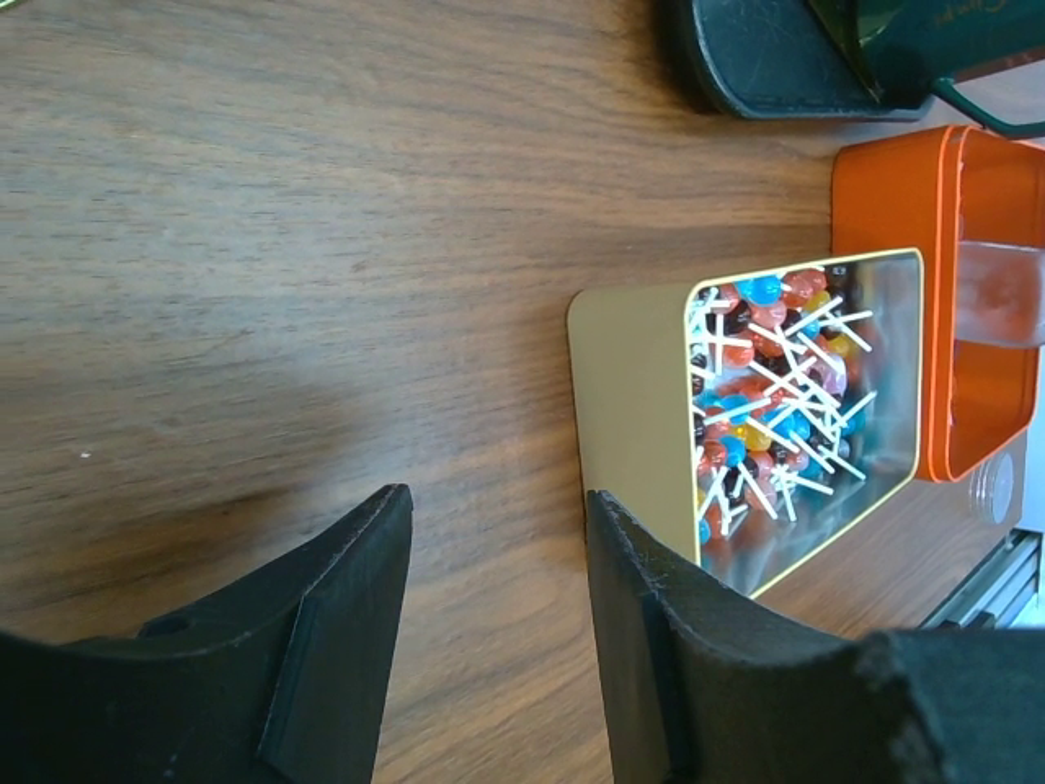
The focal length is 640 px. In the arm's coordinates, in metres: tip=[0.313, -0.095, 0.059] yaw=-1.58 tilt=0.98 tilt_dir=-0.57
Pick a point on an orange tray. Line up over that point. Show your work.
Orange tray: pixel (934, 188)
Going straight down, the gripper lands at: (399, 471)
Error right in the image: about 0.259 m
Error up in the image: about 0.116 m
Image right, in the arm's axes = (cos(yaw), sin(yaw)) = (cos(-1.58), sin(-1.58)) = (-0.009, -1.000)
Image up, in the arm's axes = (-sin(yaw), cos(yaw)) = (1.000, -0.009)
Move = error right * image right + error up * image up = 0.259 * (-0.009, -1.000) + 0.116 * (1.000, -0.009) = (0.114, -0.260) m
New position = tip + move = (0.313, -0.095) + (0.114, -0.260) = (0.427, -0.355) m
Length of the move = sqrt(0.114^2 + (-0.260)^2) = 0.284 m
Lined up before the move (within 0.02 m)? 0.284 >= 0.02, so no
